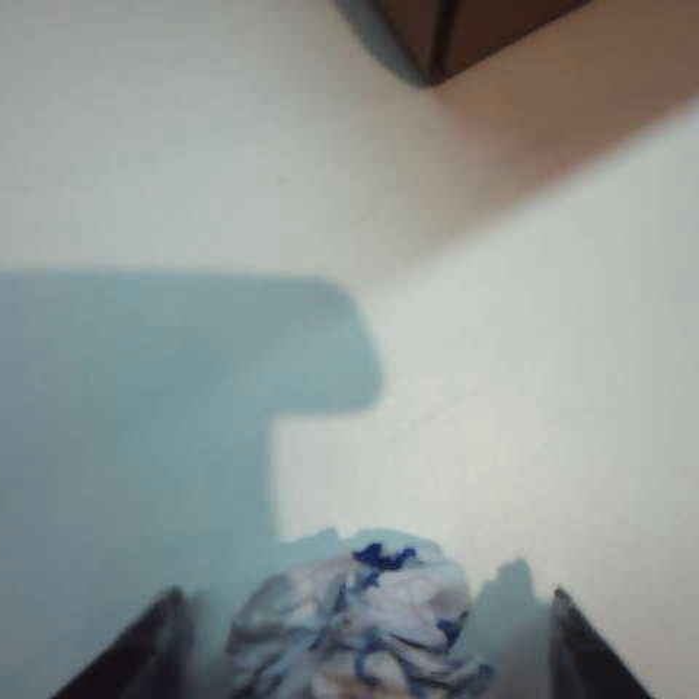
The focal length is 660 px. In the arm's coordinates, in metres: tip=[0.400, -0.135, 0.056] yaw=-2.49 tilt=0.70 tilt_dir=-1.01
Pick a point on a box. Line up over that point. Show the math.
Box: pixel (449, 25)
Spot straight below the gripper: (367, 616)
Error right in the image ≈ 0.010 m
Error up in the image ≈ 0.092 m
Image right, in the arm's axes = (cos(yaw), sin(yaw)) = (cos(-2.49), sin(-2.49)) = (-0.795, -0.606)
Image up, in the arm's axes = (-sin(yaw), cos(yaw)) = (0.606, -0.795)
Move = error right × image right + error up × image up = 0.010 × (-0.795, -0.606) + 0.092 × (0.606, -0.795) = (0.048, -0.079) m
Target = tip + move = (0.400, -0.135) + (0.048, -0.079) = (0.448, -0.214) m
Distance to move = √(0.048² + (-0.079)²) = 0.092 m
Already lined up (within 0.02 m)? 0.092 ≥ 0.02, so no
